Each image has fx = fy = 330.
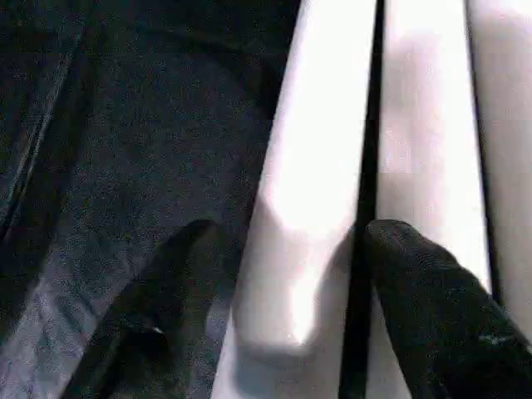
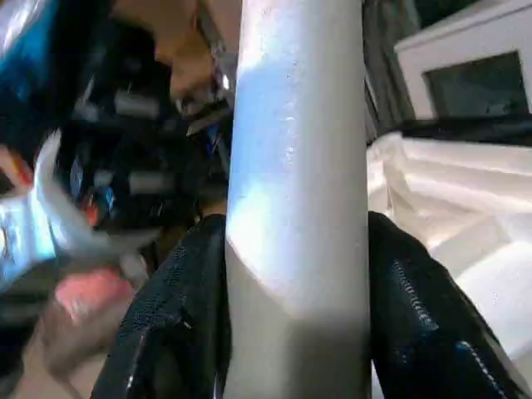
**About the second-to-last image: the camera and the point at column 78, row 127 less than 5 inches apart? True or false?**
False.

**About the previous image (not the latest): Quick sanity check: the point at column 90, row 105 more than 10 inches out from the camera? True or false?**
False.

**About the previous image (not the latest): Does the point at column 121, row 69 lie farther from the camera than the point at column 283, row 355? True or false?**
True.

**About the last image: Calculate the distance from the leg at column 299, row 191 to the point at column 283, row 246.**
0.5 inches or so.

